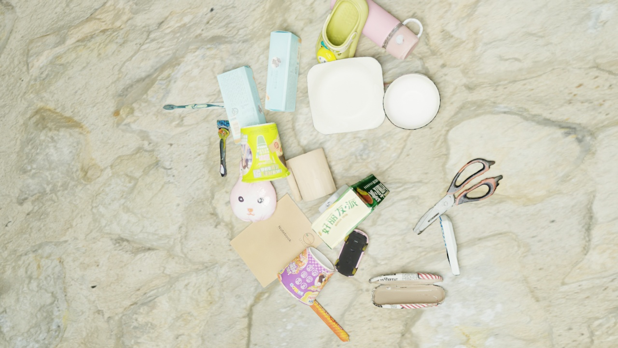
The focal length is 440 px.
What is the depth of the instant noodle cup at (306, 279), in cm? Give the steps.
Edge pixels: (326, 257), (290, 294)
Actual span across the view ≈ 12.0 cm
Apparent span = √((326 − 290)² + (294 − 257)²) = 52 px
Distance from the camera = focal length × actual span ÷ apparent span = 440 × 12.0 ÷ 52 = 101.5 cm
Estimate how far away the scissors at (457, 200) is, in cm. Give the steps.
Edge pixels: (416, 224), (502, 177)
Actual span across the view ≈ 21.1 cm
Apparent span = √((502 − 416)² + (224 − 177)²) = 98 px
Distance from the camera = focal length × actual span ÷ apparent span = 440 × 21.1 ÷ 98 = 94.7 cm
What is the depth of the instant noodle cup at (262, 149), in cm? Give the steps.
Edge pixels: (266, 123), (266, 181)
Actual span across the view ≈ 12.8 cm
Apparent span = 181 − 123 = 58 px
Distance from the camera = focal length × actual span ÷ apparent span = 440 × 12.8 ÷ 58 = 97.1 cm
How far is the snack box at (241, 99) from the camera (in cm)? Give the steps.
Edge pixels: (220, 73), (239, 141)
Actual span across the view ≈ 16.8 cm
Apparent span = √((239 − 220)² + (141 − 73)²) = 71 px
Distance from the camera = focal length × actual span ÷ apparent span = 440 × 16.8 ÷ 71 = 104.1 cm
